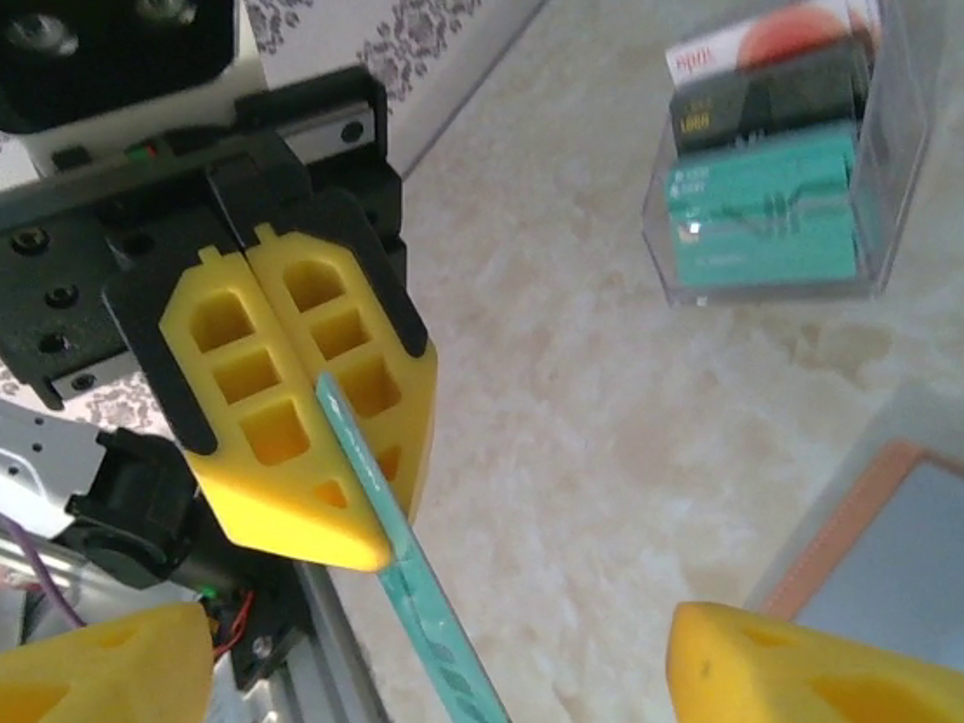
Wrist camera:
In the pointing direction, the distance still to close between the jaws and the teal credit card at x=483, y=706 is 1 cm.
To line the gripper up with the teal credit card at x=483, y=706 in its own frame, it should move 1 cm to the right and 3 cm down.
